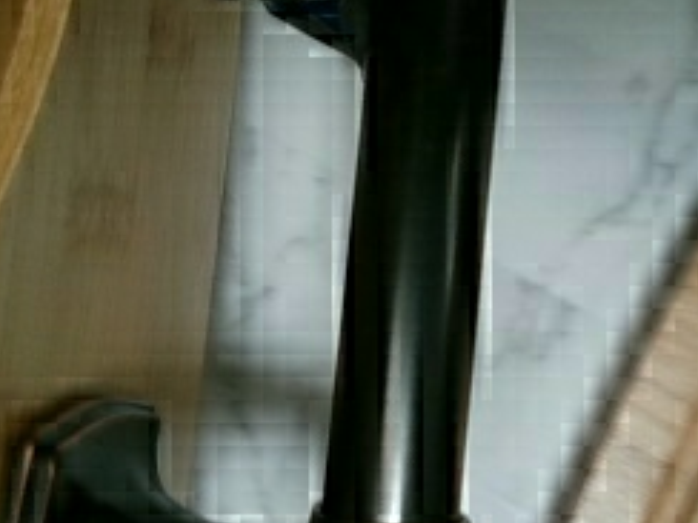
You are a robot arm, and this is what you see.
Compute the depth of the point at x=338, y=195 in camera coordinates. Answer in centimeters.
roughly 22.7 centimeters
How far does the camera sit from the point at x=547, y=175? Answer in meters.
roughly 0.219 meters
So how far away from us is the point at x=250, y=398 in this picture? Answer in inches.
roughly 8.9 inches
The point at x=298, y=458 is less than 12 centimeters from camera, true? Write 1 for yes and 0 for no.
0
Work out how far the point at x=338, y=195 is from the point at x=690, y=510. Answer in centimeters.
roughly 11.3 centimeters
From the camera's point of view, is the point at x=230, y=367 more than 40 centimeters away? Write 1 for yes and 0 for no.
0
